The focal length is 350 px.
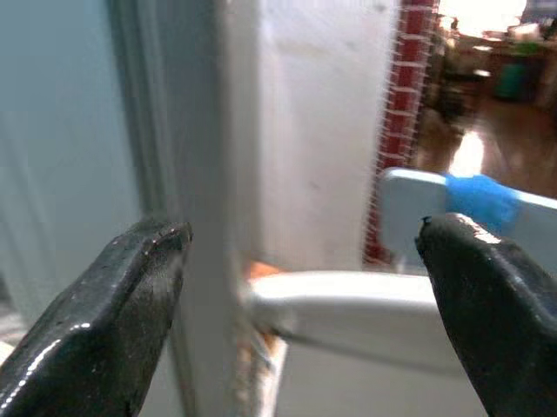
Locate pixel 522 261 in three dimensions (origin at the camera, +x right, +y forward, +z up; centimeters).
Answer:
(4.8, 6.8, -1.1)

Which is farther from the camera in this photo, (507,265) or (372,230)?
(372,230)

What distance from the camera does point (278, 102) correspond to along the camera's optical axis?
2.838 feet

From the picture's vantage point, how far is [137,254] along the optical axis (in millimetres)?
72

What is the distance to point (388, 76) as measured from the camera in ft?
2.480

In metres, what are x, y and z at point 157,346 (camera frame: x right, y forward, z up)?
(-0.027, 0.080, -0.032)

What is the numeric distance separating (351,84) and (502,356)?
0.795 metres

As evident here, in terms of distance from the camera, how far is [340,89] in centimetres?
80.5

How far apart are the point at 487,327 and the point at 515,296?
0.44 inches

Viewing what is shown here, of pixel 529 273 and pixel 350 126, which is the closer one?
pixel 529 273

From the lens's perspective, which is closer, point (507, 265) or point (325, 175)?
point (507, 265)

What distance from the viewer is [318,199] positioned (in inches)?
36.06

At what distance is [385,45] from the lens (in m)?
0.733

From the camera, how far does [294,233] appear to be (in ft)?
3.221

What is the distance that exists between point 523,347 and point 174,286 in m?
0.075

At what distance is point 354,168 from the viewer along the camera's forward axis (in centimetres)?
85.3

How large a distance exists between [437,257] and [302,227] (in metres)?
0.875

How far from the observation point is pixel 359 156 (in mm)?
840

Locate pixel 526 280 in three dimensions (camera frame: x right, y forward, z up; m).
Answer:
(0.046, 0.064, -0.014)

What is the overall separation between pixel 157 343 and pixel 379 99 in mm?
791
